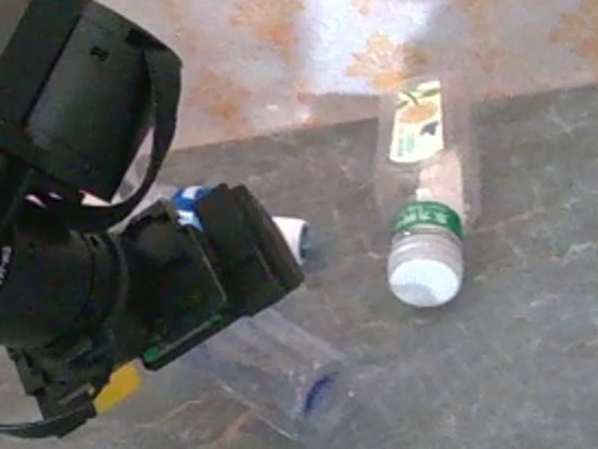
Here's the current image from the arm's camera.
Question: Where along the depth axis is the point at (316, 75), counting from the camera? Answer in mm. Tell me briefly.
Answer: Depth: 663 millimeters.

Question: In terms of distance to the camera, which is greater: the point at (90, 336) or the point at (502, 206)? Answer in a sentence.
Answer: The point at (502, 206) is further away.

Question: Depth estimate for the point at (472, 309), please. Answer in mm. Tell me briefly.
Answer: Roughly 497 millimeters.

